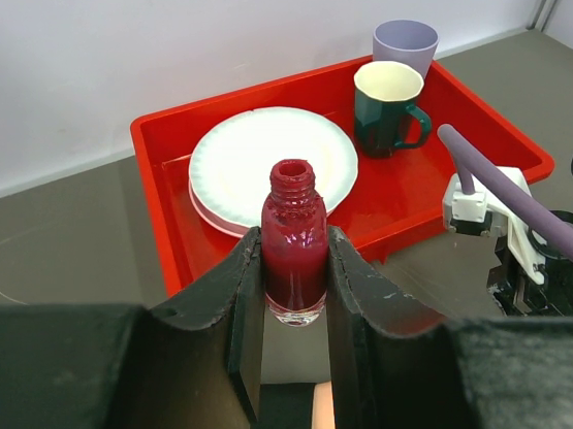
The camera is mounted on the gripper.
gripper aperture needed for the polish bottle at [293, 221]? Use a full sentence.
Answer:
The polish bottle at [293, 221] is roughly 2 cm across.
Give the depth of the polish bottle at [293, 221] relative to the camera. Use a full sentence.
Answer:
The z-distance from the camera to the polish bottle at [293, 221] is 11 cm.
